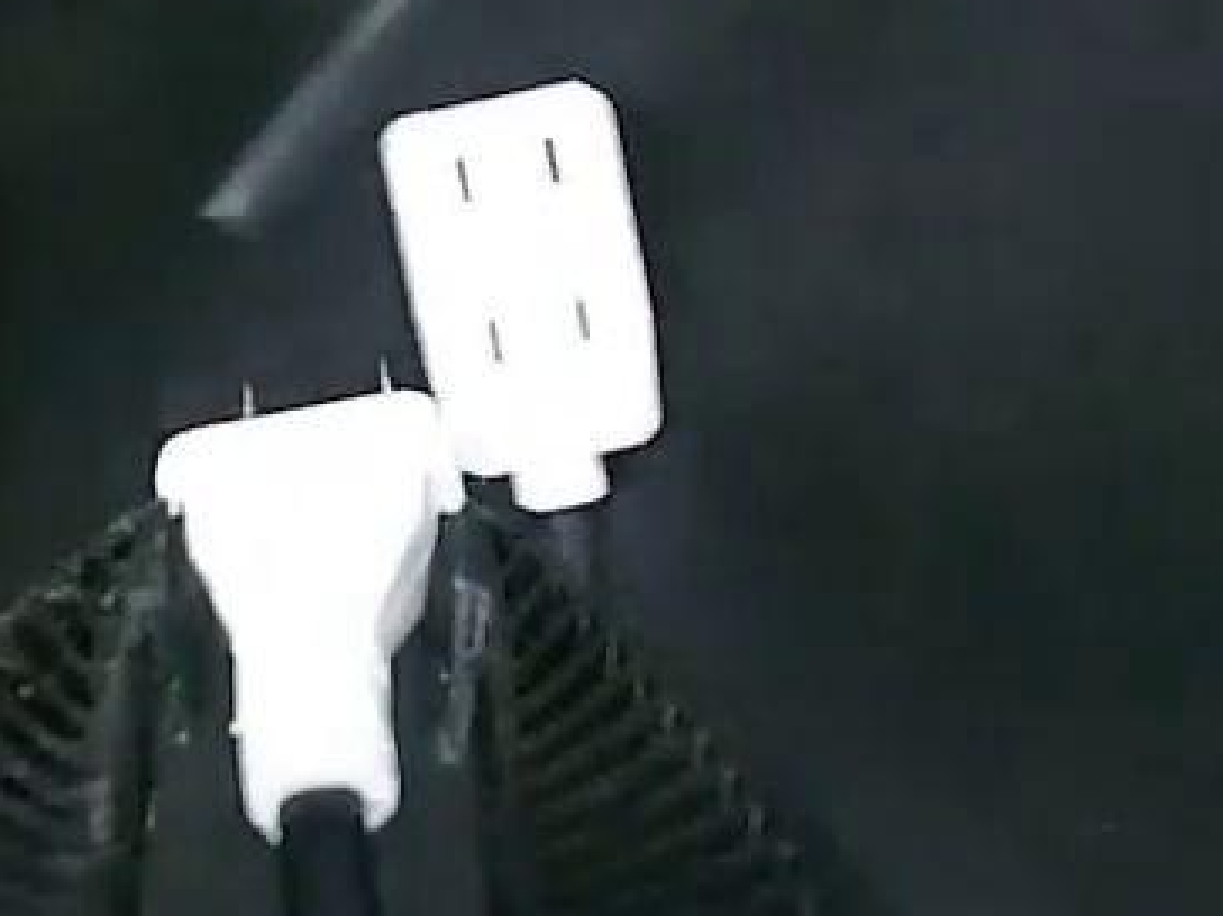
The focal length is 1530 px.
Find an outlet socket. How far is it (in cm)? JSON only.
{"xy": [520, 274], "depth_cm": 20.4}
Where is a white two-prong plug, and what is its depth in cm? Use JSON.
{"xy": [308, 580], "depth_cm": 12.5}
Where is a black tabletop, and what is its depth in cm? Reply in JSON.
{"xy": [1100, 685], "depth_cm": 23.4}
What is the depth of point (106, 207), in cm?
21.4
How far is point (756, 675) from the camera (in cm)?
23.2
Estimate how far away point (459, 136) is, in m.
0.204
